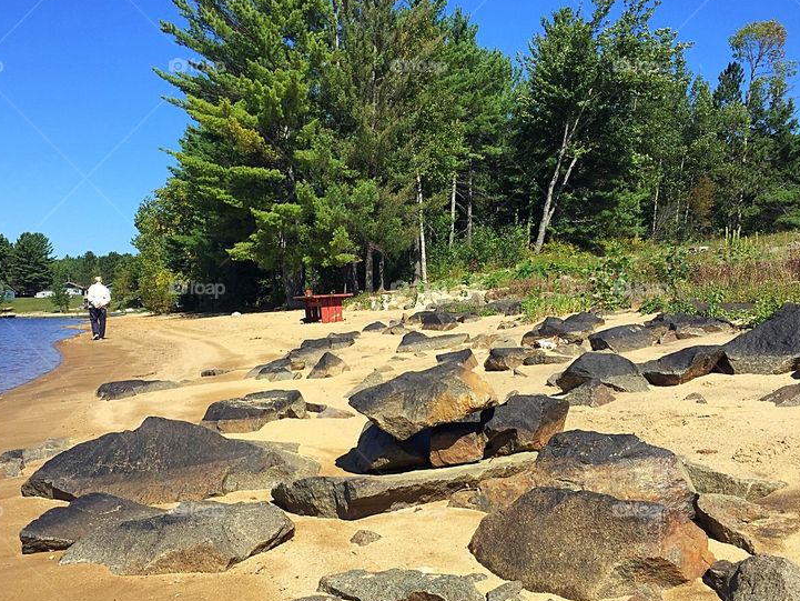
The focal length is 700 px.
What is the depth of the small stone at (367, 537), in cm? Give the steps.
Endpoints: (350, 537), (380, 538)
Physical size ≈ 18.9 cm
Size in pixels = √((380 − 350)² + (538 − 537)²) = 30 px
Depth = focal length × physical size / size in pixels = 700 × 18.9 / 30 = 441.0 cm
